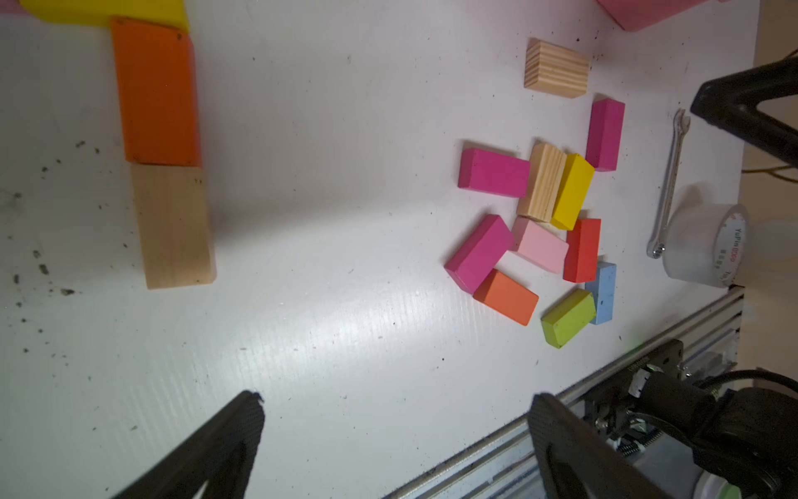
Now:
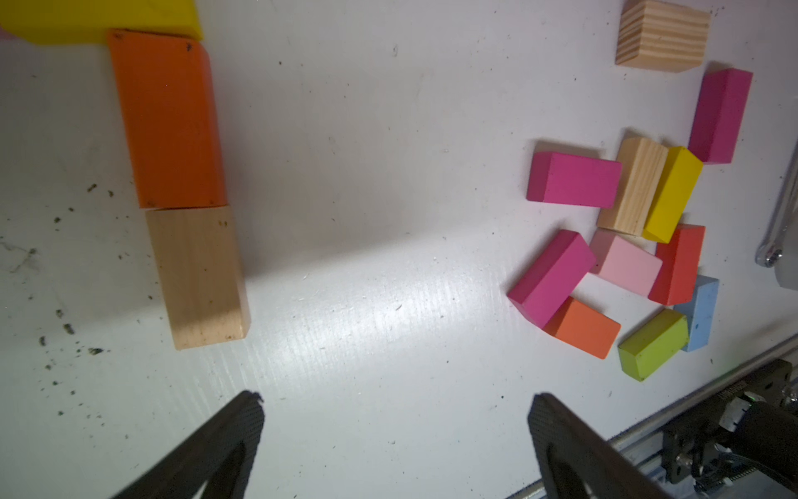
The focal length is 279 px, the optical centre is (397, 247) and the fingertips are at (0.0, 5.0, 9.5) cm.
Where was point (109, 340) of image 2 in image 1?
[82, 282]
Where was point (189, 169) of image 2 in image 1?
[172, 132]
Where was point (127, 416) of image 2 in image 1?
[92, 357]
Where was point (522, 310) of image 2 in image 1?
[455, 277]
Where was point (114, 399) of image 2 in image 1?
[81, 340]
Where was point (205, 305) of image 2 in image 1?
[178, 250]
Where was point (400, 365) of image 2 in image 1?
[351, 324]
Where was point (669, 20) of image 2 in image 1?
[559, 58]
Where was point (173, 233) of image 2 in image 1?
[154, 185]
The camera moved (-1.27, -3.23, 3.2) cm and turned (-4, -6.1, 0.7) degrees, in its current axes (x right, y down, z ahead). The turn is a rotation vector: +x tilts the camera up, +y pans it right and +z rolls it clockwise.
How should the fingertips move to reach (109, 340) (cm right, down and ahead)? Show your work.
Match in image 1: (82, 282)
Lens distortion: small
Without the rotation = (82, 282) rotated by (4, 6.1, -0.7) degrees = (144, 263)
Shift in y = 263 - 340 = -77 px
Pixels from centre = 263 - 247 = 16 px
Depth = (focal length * move down - pixels from centre * move ahead) / shift = (279 * (-3.23) - 16 * 3.2) / (-77) = (-901.17 - 51.2) / (-77) = -952.37 / (-77) = 12.4 cm
Right of the camera: about -12.8 cm
Down from the camera: about 3.9 cm
From the fingertips = (right, down, depth) - fingertips = (-12.8, 3.9, 12.4) - (0.0, 5.0, 9.5) = (-12.8, -1.1, 2.9) cm
If I closed now, would that point be between the fingertips? no
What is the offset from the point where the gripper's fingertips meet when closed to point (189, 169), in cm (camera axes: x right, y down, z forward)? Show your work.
Match in image 1: (172, 132)
Lens distortion: small
Without the rotation = (172, 132) rotated by (4, 6.1, -0.7) degrees = (210, 121)
Shift in y = 121 - 169 = -48 px
Pixels from centre = 121 - 247 = -126 px
Depth = (focal length * move down - pixels from centre * move ahead) / shift = (279 * (-3.23) - (-126) * 3.2) / (-48) = (-901.17 - (-403.2)) / (-48) = -497.97 / (-48) = 10.4 cm
Right of the camera: about -7.8 cm
Down from the camera: about -2.7 cm
From the fingertips = (right, down, depth) - fingertips = (-7.8, -2.7, 10.4) - (0.0, 5.0, 9.5) = (-7.8, -7.7, 0.9) cm
If I closed now, would that point be between the fingertips? no
